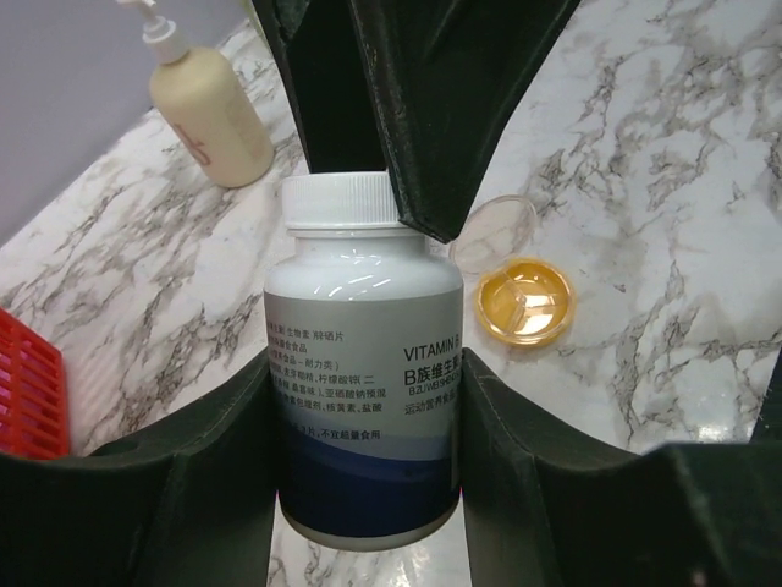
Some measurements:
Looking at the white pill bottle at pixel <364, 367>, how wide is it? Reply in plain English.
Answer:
The physical width of the white pill bottle at pixel <364, 367> comes out to 4.6cm.
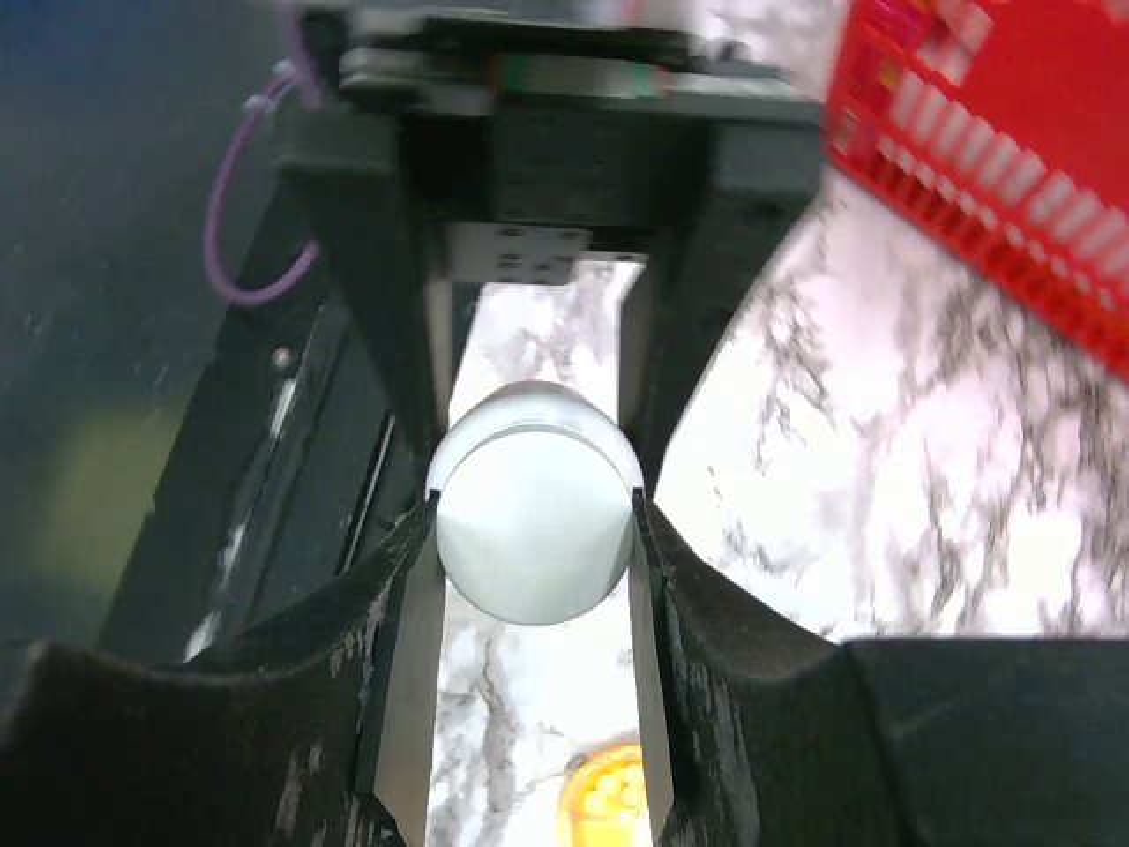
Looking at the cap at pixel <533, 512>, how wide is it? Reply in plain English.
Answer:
The physical width of the cap at pixel <533, 512> comes out to 4.4cm.
